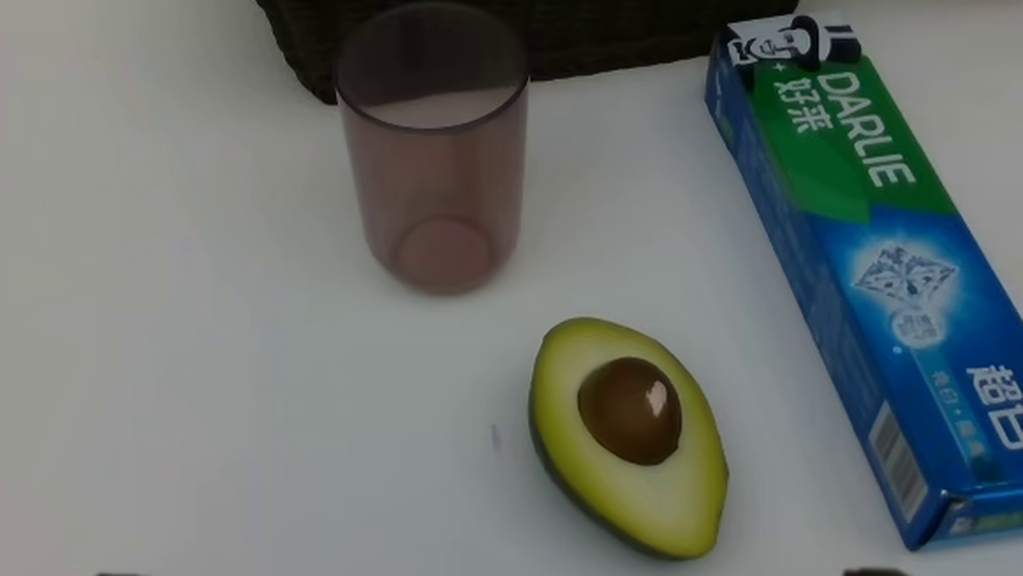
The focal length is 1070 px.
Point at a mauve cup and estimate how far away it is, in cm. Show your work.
Pixel: (430, 76)
Edges: (432, 4), (432, 291)
Apparent span = 291 - 4 = 287 px
Real span: about 10.9 cm
Depth = focal length * real span / apparent span = 1070 * 10.9 / 287 = 40.6 cm
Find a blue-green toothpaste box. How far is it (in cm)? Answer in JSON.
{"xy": [907, 309], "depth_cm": 37.3}
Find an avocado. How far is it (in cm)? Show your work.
Pixel: (622, 420)
Edges: (540, 346), (717, 523)
Apparent span = sqrt((717 - 540)^2 + (523 - 346)^2) = 250 px
Real span: about 8.2 cm
Depth = focal length * real span / apparent span = 1070 * 8.2 / 250 = 35.1 cm
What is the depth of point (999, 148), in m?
0.48
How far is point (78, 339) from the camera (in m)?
0.41
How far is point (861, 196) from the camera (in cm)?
40.4
